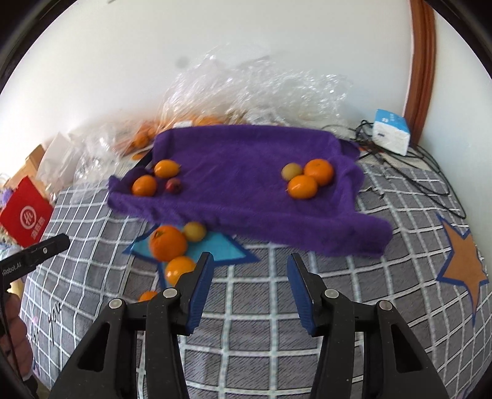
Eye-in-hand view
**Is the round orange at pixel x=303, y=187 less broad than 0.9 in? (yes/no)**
No

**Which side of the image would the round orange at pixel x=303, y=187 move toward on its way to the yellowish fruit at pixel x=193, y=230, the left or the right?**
Left

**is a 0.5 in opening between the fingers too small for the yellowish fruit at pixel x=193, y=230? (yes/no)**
Yes

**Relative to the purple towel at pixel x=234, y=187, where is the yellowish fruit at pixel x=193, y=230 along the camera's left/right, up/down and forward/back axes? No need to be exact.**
2 in to the left, 2 in down, 2 in back

